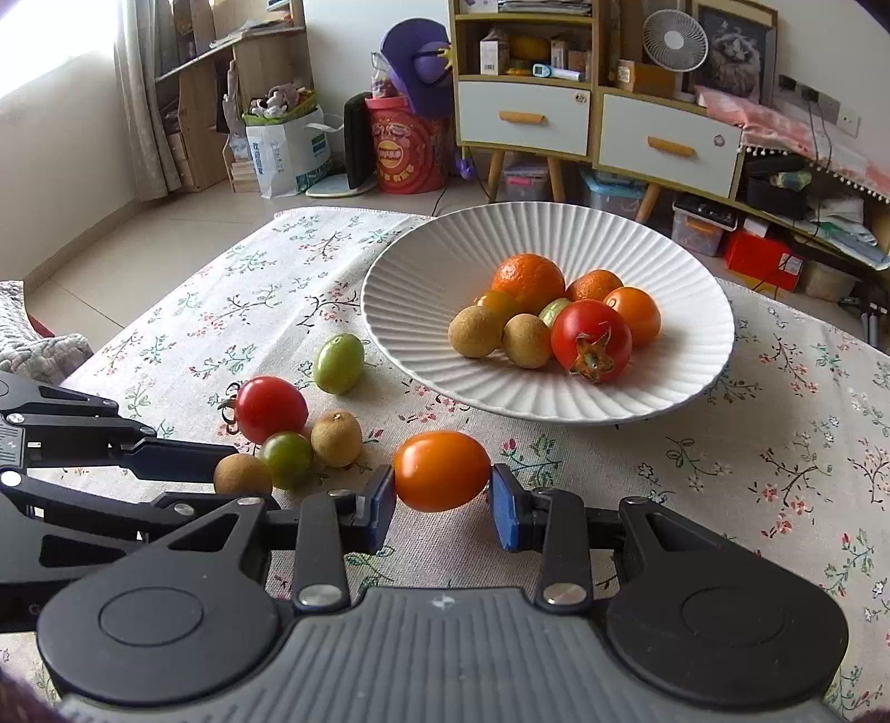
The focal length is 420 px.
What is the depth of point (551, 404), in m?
0.16
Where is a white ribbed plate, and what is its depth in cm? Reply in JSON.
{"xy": [434, 272], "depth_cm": 25.5}
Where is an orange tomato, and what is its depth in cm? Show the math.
Pixel: (443, 468)
Edges: (438, 431), (446, 510)
Size in pixels = √((446 - 438)² + (510 - 431)²) = 79 px
True size ≈ 2.8 cm
Depth = focal length × true size / size in pixels = 420 × 2.8 / 79 = 14.9 cm
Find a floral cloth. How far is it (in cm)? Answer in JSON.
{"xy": [780, 457], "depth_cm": 16.9}
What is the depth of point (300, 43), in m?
1.21
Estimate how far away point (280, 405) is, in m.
0.19
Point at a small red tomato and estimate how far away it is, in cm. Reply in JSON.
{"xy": [591, 340], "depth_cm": 16.5}
